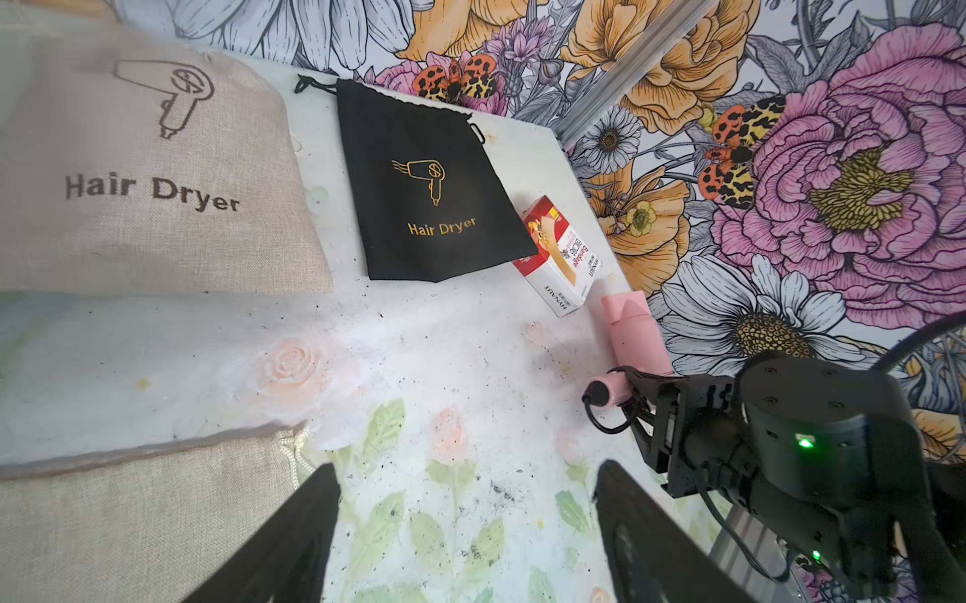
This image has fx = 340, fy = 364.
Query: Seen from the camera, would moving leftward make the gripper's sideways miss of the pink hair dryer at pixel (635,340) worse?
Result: yes
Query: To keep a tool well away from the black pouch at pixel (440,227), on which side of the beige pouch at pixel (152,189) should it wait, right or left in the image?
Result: left
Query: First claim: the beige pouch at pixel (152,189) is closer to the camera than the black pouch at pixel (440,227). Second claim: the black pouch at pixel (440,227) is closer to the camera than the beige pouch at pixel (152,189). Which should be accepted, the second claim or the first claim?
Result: the first claim
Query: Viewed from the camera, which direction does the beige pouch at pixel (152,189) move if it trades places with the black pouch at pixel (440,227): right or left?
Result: right
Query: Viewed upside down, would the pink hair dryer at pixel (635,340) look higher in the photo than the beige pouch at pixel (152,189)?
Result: yes
